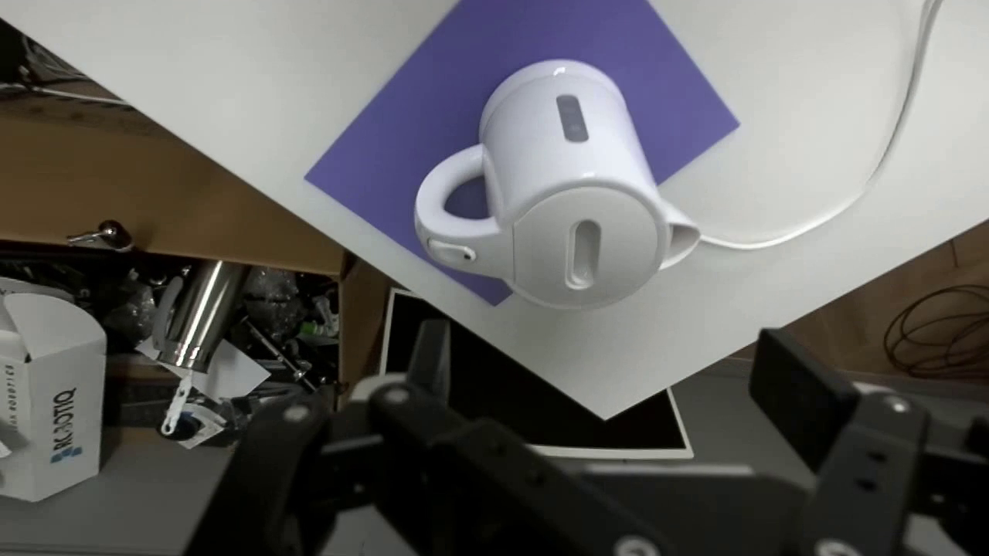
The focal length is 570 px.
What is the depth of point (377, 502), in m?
0.117
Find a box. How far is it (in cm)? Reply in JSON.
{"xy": [58, 409], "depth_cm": 95.2}
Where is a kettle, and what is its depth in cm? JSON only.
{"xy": [569, 162], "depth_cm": 36.6}
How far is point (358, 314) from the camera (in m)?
1.121
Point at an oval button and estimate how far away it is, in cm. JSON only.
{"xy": [451, 251], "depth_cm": 39.5}
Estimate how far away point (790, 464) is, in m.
1.648
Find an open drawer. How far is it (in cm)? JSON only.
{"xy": [232, 194], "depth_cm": 100.1}
